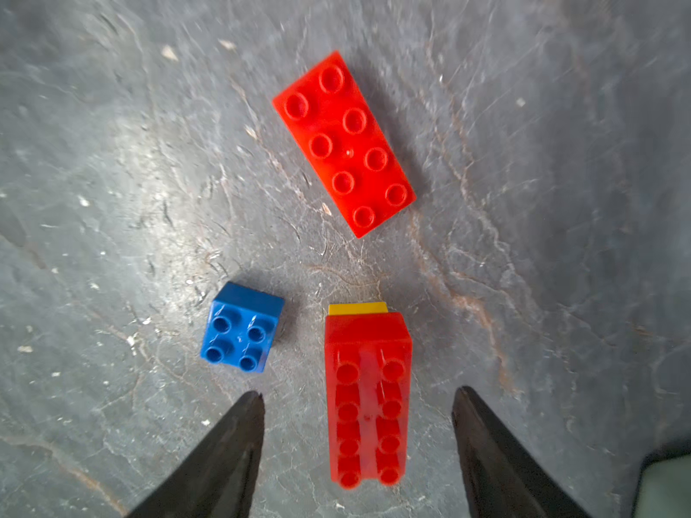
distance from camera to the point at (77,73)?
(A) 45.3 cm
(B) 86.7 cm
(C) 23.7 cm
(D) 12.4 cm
D

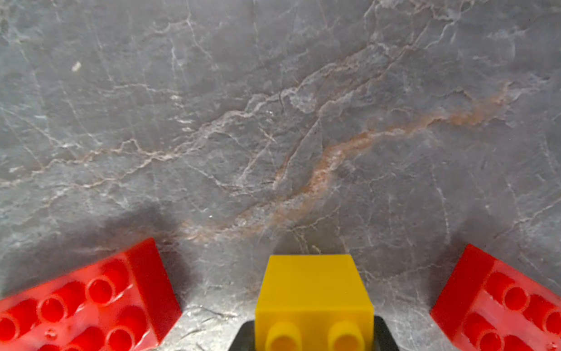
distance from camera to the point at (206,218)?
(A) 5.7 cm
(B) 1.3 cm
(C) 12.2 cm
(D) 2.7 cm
C

